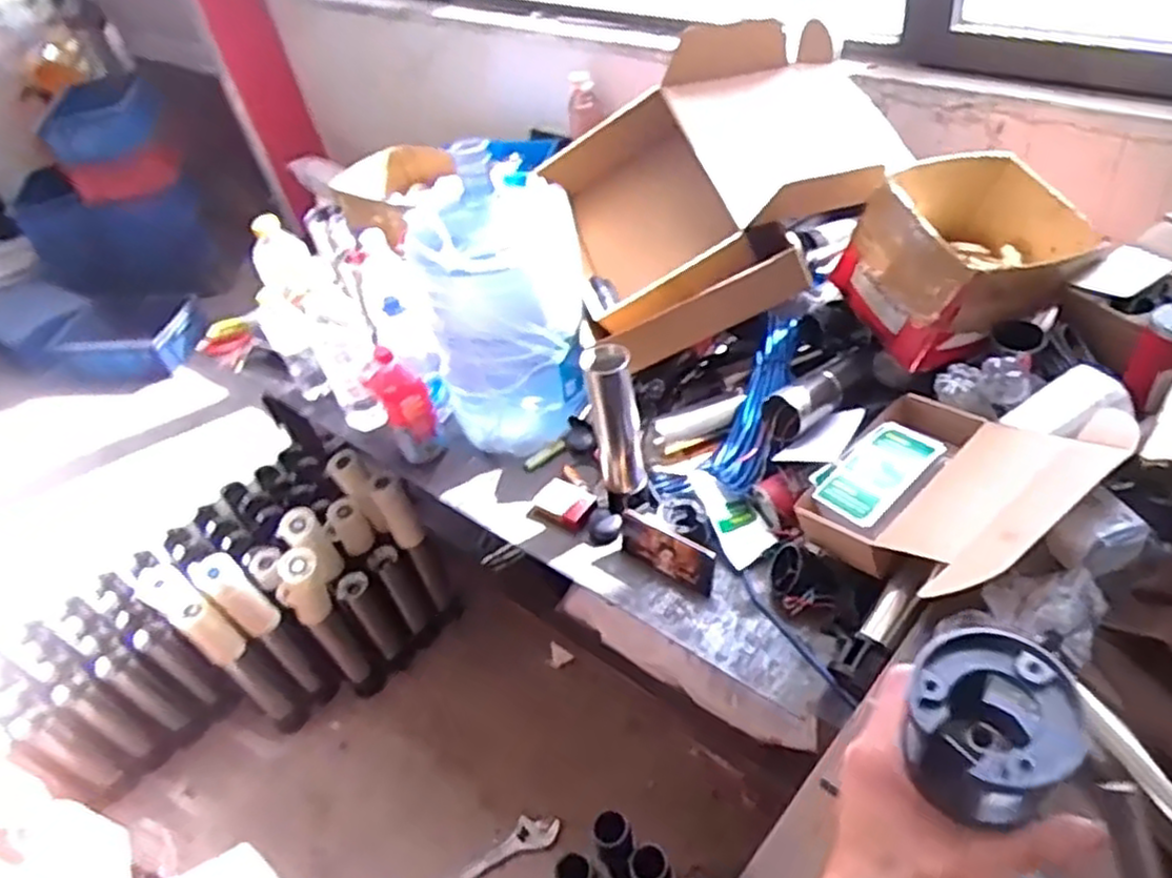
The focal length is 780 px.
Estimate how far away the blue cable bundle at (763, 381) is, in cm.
122.7
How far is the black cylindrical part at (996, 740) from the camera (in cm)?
36.4
